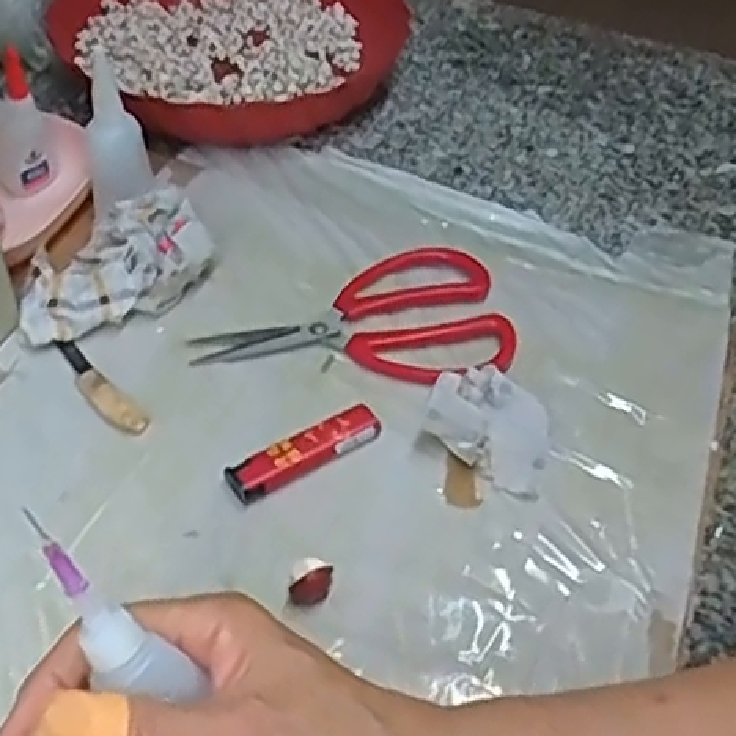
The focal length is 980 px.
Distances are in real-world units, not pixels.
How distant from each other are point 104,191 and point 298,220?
0.378 feet

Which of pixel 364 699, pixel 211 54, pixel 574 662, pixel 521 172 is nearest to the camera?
pixel 364 699

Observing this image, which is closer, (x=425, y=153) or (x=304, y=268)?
(x=304, y=268)

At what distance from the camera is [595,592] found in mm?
430

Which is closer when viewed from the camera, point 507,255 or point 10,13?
point 507,255

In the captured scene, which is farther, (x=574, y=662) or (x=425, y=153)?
(x=425, y=153)

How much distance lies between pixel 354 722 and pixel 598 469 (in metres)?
0.22

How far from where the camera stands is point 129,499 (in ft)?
1.49

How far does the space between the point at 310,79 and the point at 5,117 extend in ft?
0.74

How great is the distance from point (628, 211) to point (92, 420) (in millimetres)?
367

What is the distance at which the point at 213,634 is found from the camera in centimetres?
31.0

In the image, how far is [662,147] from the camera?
0.70 m

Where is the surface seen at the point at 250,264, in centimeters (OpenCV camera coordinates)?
(-6.8, -6.0, 56.8)

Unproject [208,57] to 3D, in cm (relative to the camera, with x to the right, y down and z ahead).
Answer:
(-12.0, -23.4, 73.3)

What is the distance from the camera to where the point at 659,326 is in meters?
0.55

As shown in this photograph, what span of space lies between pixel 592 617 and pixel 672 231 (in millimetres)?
296

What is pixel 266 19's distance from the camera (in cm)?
77.6

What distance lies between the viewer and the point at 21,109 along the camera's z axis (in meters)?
0.57

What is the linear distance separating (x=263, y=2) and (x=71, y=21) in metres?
0.16

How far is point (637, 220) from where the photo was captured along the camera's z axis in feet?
2.08

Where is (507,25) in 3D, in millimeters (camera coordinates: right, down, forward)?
(117, -287, 814)

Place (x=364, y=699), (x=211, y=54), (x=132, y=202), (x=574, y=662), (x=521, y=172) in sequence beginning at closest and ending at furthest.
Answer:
(x=364, y=699)
(x=574, y=662)
(x=132, y=202)
(x=521, y=172)
(x=211, y=54)

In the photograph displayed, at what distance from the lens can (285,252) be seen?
1.894 feet
